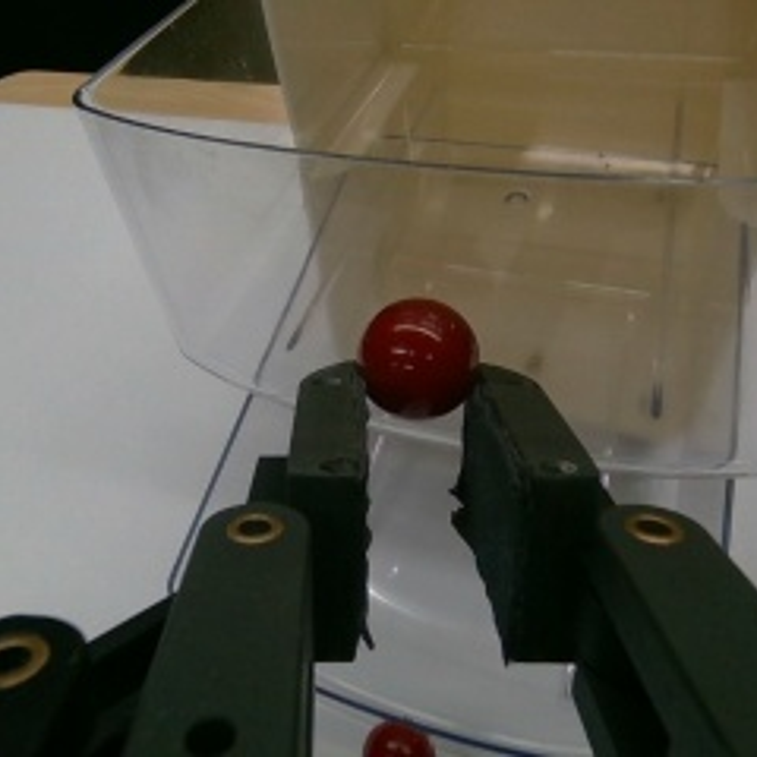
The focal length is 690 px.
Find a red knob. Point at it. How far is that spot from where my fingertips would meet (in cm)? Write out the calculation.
Where the fingertips would meet: pixel (412, 418), depth ≈ 11.2 cm
Red knob: pixel (417, 357), depth ≈ 10.4 cm
Forward = object depth - fingertip depth = 10.4 - 11.2 = -0.8 cm
Right of the fingertips ≈ 0.0 cm
Down from the fingertips ≈ -1.0 cm
Distance = √(forward² + right² + down²) = √((-0.8)² + 0.0² + (-1.0)²) = 1.3 cm
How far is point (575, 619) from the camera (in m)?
0.08
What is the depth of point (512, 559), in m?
0.08
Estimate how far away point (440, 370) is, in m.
0.10
